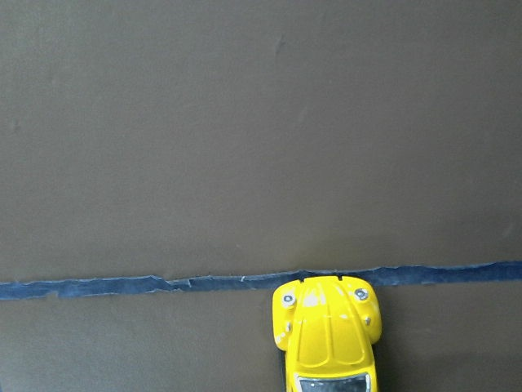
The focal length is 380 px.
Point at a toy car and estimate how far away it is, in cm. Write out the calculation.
Pixel: (327, 316)
Opposite edges: (273, 334), (380, 334)
Apparent size = 380 − 273 = 107 px
Actual size ≈ 4.7 cm
Distance from the camera = focal length × actual size / apparent size = 380 × 4.7 / 107 = 16.7 cm
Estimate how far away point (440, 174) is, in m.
0.169
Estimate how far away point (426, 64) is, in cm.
16.1
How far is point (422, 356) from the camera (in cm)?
18.7
